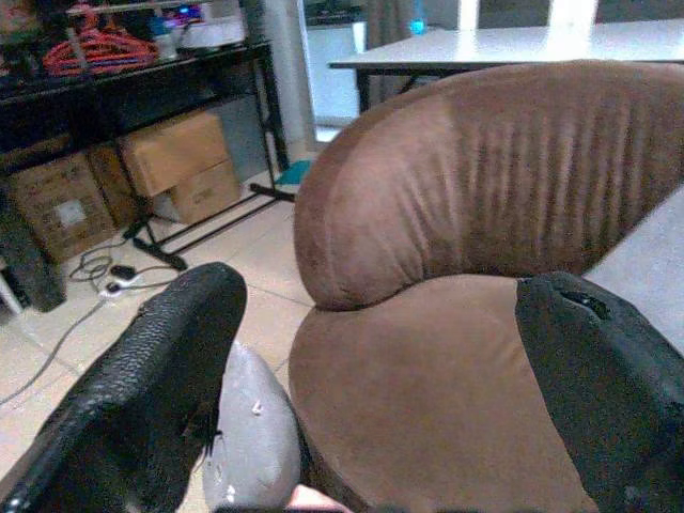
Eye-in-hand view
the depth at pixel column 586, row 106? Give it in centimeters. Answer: 74 cm
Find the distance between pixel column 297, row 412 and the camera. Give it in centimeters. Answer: 66 cm
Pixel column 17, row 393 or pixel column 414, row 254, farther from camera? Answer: pixel column 17, row 393
